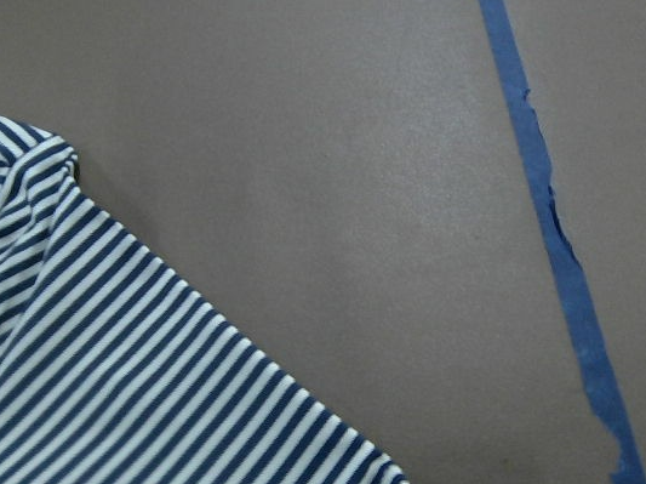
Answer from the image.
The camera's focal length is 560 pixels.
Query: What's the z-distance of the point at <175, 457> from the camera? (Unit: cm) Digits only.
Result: 17.1
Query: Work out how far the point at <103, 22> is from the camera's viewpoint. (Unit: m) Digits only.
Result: 0.244
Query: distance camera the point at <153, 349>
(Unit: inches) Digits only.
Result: 7.2
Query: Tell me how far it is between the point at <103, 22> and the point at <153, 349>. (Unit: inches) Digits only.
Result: 5.9
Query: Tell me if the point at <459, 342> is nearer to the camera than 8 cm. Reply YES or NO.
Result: NO
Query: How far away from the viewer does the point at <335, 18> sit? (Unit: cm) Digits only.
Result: 23.2
